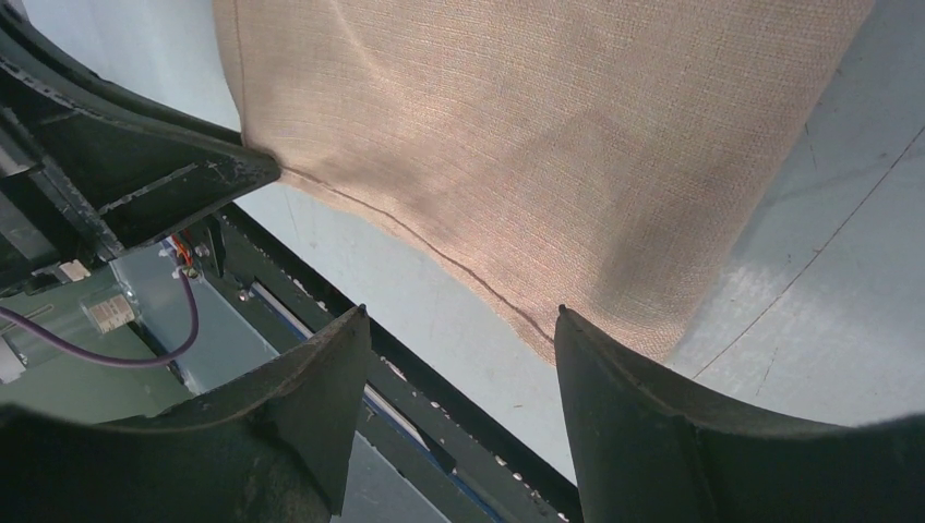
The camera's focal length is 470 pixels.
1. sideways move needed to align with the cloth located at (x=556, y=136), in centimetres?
Right 3.3 centimetres
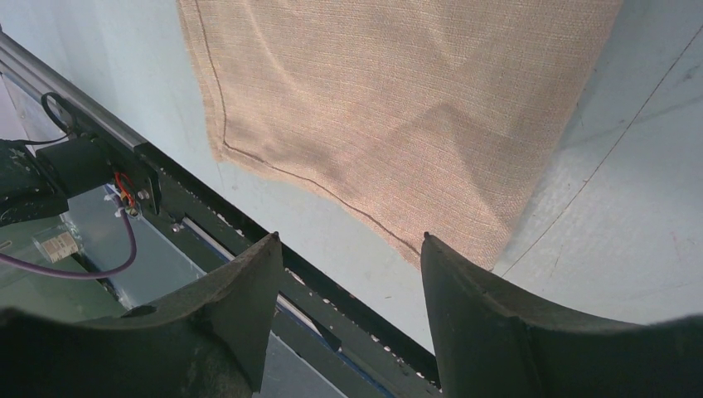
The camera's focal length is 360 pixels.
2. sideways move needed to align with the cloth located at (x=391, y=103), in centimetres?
Right 2.2 centimetres
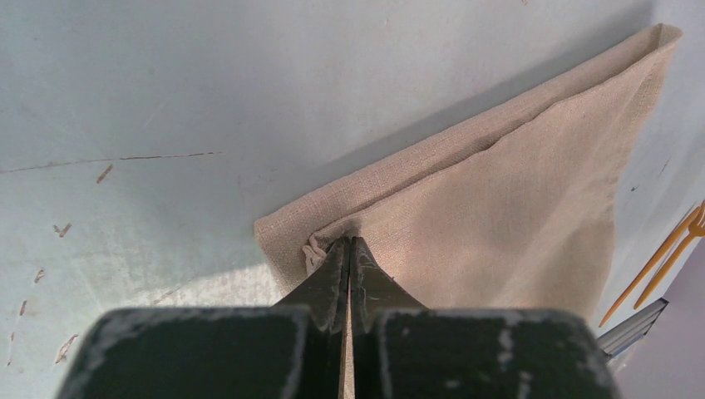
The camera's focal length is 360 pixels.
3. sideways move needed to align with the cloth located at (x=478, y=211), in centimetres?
Right 6.6 centimetres
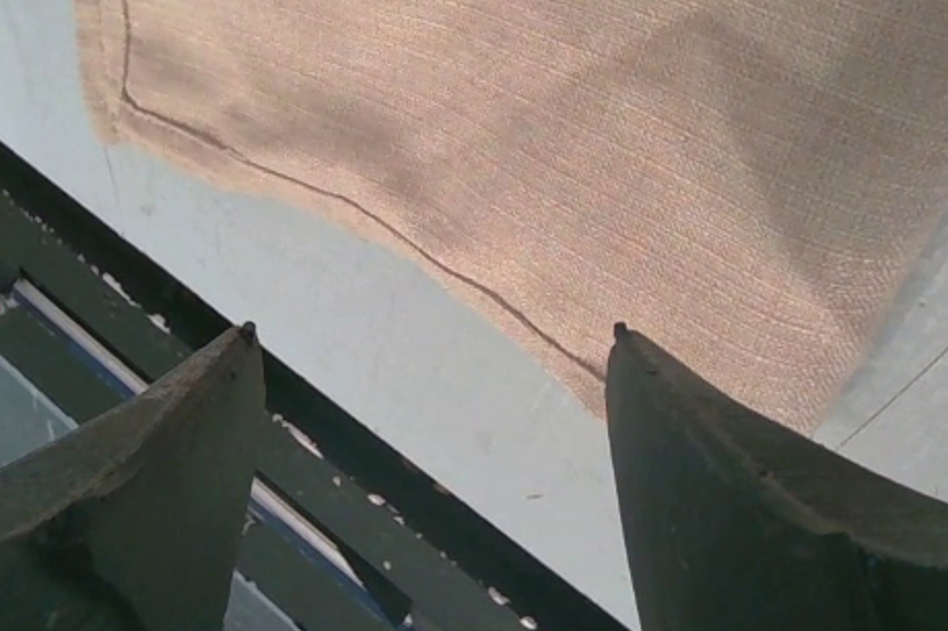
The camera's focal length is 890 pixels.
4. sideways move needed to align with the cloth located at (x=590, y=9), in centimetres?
Right 3.2 centimetres
